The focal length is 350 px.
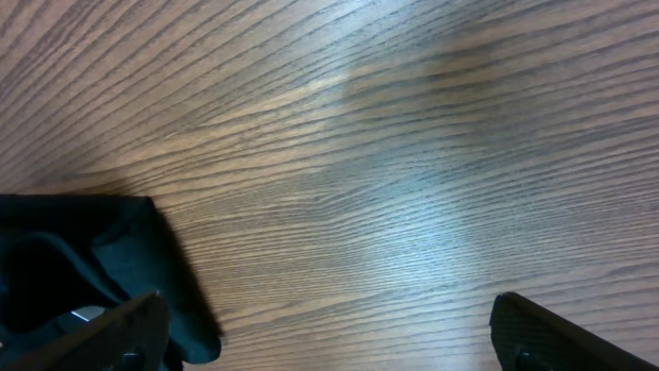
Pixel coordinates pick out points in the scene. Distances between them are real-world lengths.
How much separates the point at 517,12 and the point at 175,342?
361 millimetres

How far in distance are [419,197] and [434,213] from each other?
0.049ft

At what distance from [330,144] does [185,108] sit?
10.2 cm

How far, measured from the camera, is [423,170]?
21.1 centimetres

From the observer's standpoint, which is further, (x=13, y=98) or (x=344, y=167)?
(x=13, y=98)

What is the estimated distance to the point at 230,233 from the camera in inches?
10.86

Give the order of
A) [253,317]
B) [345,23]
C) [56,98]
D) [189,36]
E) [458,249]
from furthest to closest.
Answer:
[253,317]
[56,98]
[458,249]
[189,36]
[345,23]

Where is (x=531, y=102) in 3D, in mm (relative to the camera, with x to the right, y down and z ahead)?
(106, -43, 179)

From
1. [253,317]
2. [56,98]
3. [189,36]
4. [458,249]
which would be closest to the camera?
[189,36]

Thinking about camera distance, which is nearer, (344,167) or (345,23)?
(345,23)

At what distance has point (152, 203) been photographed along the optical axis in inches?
11.02

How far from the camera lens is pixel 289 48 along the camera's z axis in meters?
0.197

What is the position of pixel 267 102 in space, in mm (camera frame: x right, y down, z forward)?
(-39, -52, 216)

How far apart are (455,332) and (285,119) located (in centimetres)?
20.5

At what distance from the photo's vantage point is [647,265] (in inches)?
8.01

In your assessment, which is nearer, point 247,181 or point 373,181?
point 373,181

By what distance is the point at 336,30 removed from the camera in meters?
0.186

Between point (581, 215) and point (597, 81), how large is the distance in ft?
0.254

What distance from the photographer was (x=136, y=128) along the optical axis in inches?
9.83

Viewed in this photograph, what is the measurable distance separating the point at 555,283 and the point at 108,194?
0.346m

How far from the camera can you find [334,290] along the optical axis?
10.90 inches

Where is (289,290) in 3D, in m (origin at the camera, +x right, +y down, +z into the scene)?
(-0.033, 0.089, 0.290)

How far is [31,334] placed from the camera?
25.5 centimetres
